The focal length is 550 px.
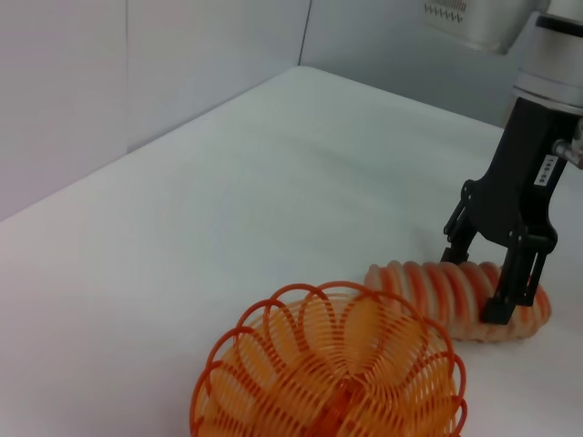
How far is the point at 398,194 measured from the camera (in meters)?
0.56

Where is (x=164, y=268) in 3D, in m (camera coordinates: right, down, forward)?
(-0.090, 0.035, 0.413)

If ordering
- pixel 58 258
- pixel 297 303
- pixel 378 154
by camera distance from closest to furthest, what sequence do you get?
1. pixel 297 303
2. pixel 58 258
3. pixel 378 154

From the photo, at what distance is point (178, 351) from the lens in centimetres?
35.1

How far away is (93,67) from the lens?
1.498 ft

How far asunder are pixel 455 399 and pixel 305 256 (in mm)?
178

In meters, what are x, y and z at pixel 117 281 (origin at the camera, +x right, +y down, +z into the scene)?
(-0.118, 0.043, 0.393)

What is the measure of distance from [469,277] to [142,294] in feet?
0.76

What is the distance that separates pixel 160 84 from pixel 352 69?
389 mm

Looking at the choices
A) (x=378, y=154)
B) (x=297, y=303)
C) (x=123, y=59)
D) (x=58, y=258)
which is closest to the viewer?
(x=297, y=303)

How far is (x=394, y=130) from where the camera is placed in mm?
691

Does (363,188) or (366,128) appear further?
(366,128)

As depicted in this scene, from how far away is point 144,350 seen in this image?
1.138ft

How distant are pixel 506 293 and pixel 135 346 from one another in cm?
24.0

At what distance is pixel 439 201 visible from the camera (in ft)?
1.84

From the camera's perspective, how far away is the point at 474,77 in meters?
0.82

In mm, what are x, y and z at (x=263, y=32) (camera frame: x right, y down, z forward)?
(-27, -237, 701)

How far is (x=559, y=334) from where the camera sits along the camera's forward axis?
42.6 cm

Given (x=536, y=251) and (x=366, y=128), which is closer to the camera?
(x=536, y=251)

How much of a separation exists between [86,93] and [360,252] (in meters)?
0.26

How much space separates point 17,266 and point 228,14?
1.185 ft

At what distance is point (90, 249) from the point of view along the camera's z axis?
0.42 m

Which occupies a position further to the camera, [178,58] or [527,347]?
[178,58]
